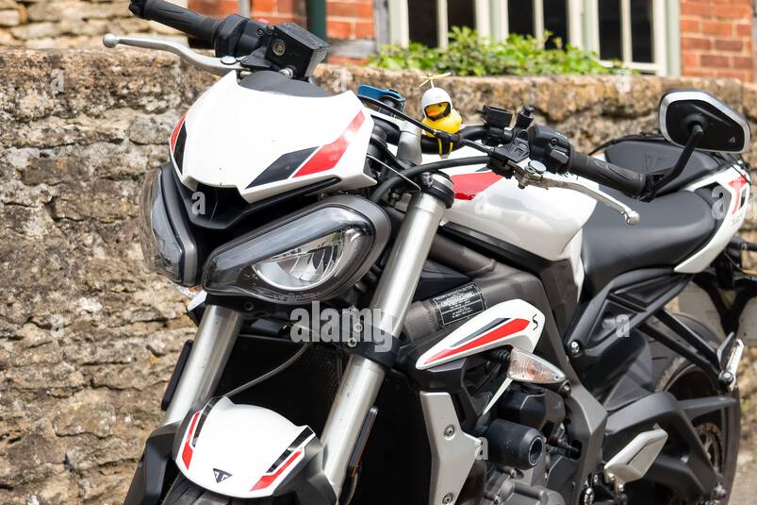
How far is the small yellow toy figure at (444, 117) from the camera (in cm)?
271.7
